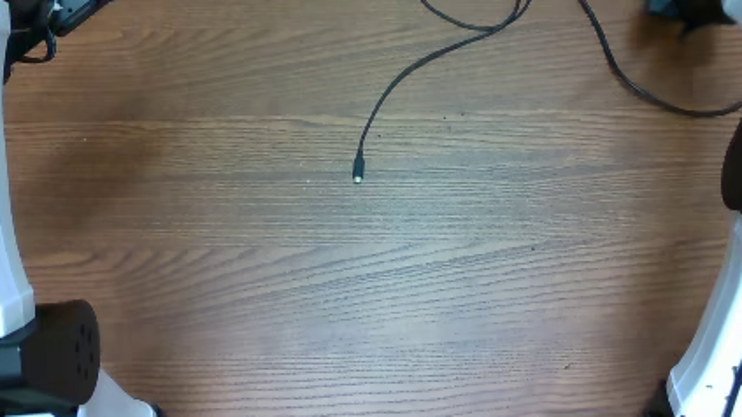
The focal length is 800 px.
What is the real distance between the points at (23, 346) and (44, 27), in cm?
25.3
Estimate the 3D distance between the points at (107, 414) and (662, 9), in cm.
71.3
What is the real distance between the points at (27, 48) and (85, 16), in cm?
4.8
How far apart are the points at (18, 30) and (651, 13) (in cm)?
67.9
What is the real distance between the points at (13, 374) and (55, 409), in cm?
9.0
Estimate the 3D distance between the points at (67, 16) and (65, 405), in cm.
27.1
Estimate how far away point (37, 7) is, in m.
0.532
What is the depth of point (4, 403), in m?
0.462
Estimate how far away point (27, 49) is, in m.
0.572
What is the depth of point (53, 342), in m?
0.438
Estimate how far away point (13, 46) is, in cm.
57.1
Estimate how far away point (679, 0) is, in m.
0.890
